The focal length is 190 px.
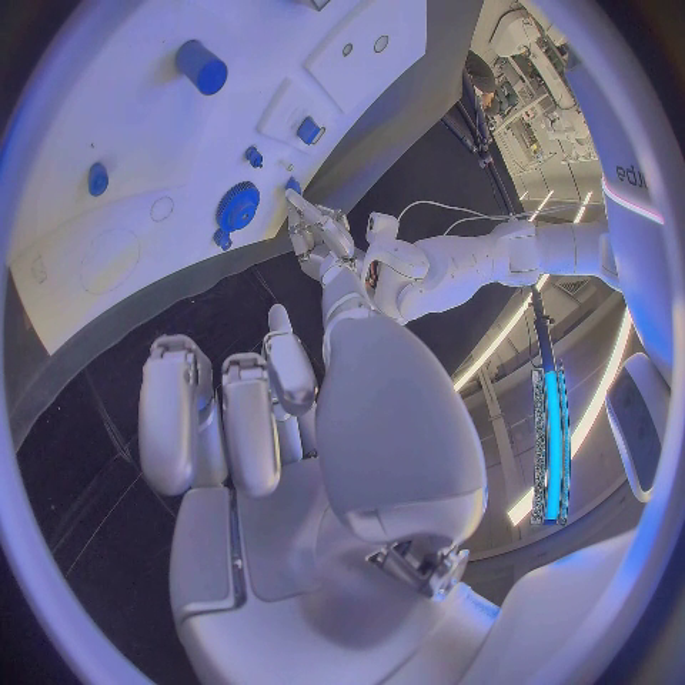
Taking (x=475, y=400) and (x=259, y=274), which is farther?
(x=475, y=400)

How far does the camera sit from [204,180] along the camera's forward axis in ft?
0.45

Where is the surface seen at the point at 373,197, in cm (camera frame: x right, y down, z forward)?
(14.1, -44.9, 66.2)

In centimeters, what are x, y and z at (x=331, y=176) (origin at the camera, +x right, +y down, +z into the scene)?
(-1.0, -28.3, 35.4)

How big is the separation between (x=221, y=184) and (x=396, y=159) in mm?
624

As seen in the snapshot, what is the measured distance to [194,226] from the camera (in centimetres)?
17.2

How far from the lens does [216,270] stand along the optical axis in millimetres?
289

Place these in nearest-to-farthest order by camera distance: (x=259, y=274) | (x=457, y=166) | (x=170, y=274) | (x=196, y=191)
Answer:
(x=196, y=191) → (x=170, y=274) → (x=457, y=166) → (x=259, y=274)

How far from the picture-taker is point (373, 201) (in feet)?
2.20

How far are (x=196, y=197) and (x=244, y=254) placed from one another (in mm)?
199

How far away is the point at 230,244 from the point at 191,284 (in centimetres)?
9.7

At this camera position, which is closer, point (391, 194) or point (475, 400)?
point (391, 194)

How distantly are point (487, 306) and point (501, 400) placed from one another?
204.4 centimetres

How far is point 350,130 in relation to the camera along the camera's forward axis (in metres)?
0.25

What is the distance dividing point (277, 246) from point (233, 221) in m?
0.25

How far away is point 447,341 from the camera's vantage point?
108.1cm

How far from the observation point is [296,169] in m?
0.25

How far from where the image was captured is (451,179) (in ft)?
1.82

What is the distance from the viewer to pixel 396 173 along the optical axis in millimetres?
596

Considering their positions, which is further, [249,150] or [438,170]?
[438,170]

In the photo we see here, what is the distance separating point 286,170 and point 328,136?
0.252 feet

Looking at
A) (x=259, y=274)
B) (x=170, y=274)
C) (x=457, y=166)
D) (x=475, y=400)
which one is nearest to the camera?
(x=170, y=274)

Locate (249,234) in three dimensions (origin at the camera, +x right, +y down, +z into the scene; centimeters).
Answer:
(-15.1, -14.9, 29.5)
